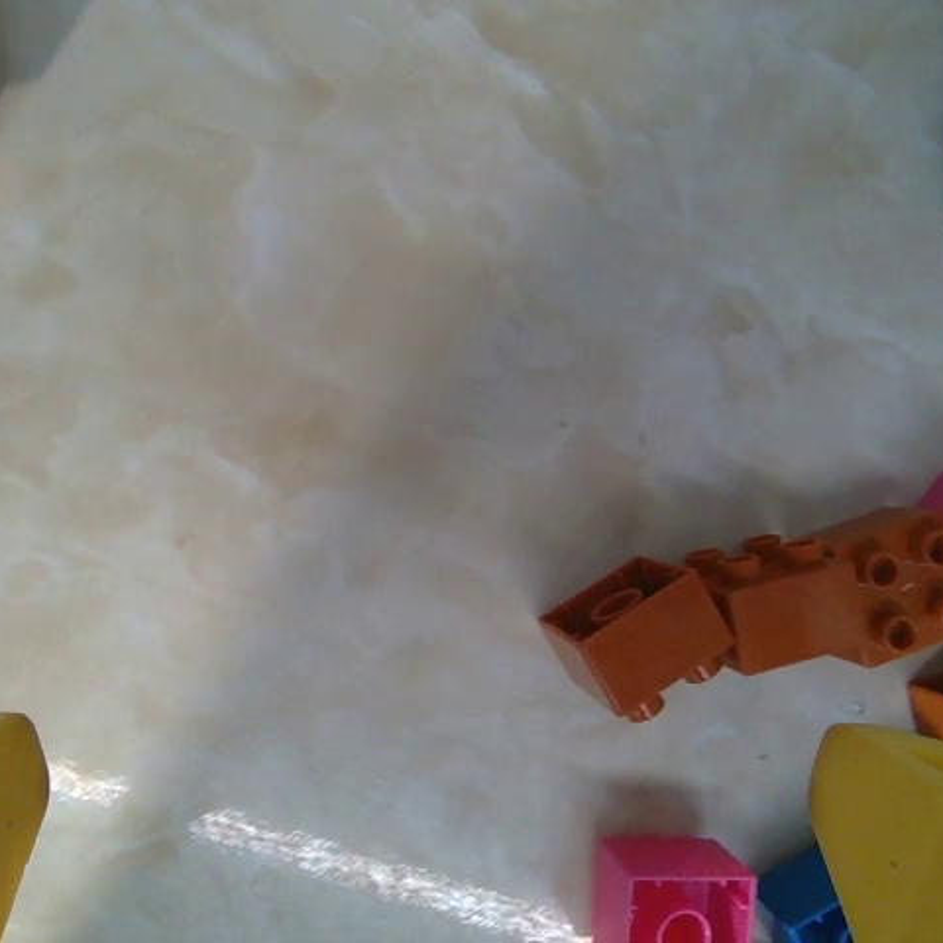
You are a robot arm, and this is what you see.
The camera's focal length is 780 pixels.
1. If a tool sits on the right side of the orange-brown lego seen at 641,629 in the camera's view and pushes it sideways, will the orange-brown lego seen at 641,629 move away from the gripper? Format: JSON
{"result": "no"}
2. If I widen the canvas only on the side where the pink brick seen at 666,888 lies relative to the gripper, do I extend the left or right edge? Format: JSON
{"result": "right"}
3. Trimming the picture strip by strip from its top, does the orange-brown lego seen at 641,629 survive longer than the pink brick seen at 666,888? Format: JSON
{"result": "no"}
